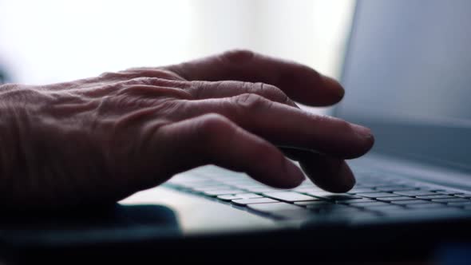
### How much length does the keyboard key at [289, 196] have?
19 mm

### At what distance from the camera does the keyboard key at [289, 196] appear?
265 mm

